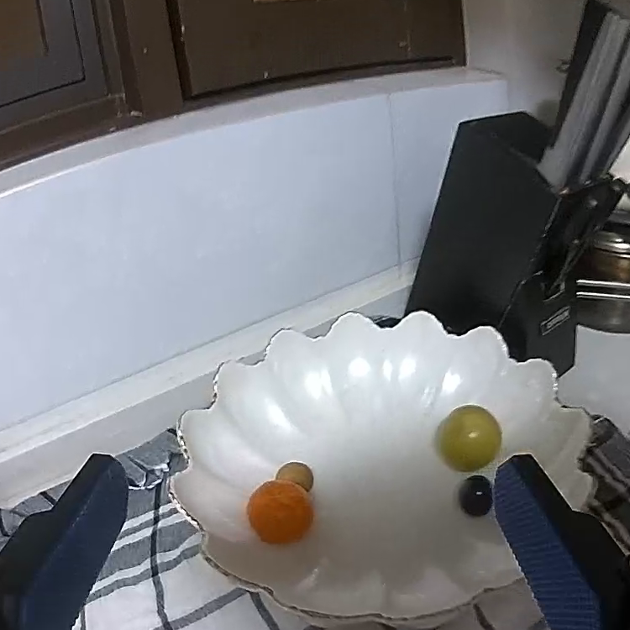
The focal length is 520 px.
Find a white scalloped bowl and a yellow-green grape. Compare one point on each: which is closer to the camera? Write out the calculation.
White scalloped bowl: at (356, 402), depth ~ 42.9 cm
Yellow-green grape: at (468, 437), depth ~ 34.5 cm
Compare the depths: 34.5 < 42.9
Closer to the camera: yellow-green grape
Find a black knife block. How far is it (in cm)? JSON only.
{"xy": [496, 209], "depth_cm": 36.6}
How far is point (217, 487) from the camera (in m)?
0.341
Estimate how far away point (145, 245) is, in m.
0.385
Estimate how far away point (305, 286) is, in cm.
48.7
